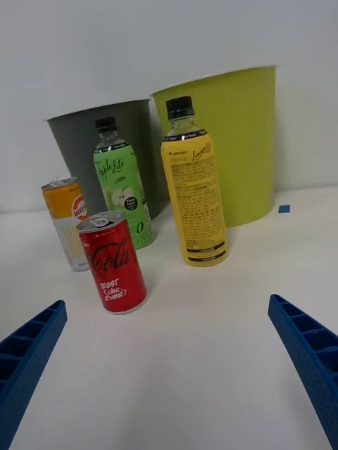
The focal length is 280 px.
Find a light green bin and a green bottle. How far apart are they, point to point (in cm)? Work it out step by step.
Light green bin: pixel (239, 116), depth: about 38.8 cm
Green bottle: pixel (116, 167), depth: about 40.3 cm
Gap in the image plane: about 18.9 cm
Depth gap = 40.3 - 38.8 = 1.5 cm
Distance = sqrt(gap in the image plane^2 + depth gap^2) = sqrt(18.9^2 + 1.5^2) = 19.0 cm
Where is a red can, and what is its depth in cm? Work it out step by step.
Pixel: (110, 254)
Edge pixels: (98, 214), (127, 311)
Span in pixels = sqrt((127 - 98)^2 + (311 - 214)^2) = 101 px
True span: about 11.0 cm
Distance from the camera = focal length * true span / span in pixels = 280 * 11.0 / 101 = 30.5 cm
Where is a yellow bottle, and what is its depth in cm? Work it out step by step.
Pixel: (189, 162)
Edge pixels: (176, 98), (210, 265)
Span in pixels = sqrt((210 - 176)^2 + (265 - 98)^2) = 170 px
True span: about 20.5 cm
Distance from the camera = focal length * true span / span in pixels = 280 * 20.5 / 170 = 33.8 cm
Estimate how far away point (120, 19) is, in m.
0.54
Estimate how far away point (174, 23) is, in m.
0.51
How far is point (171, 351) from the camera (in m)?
0.25
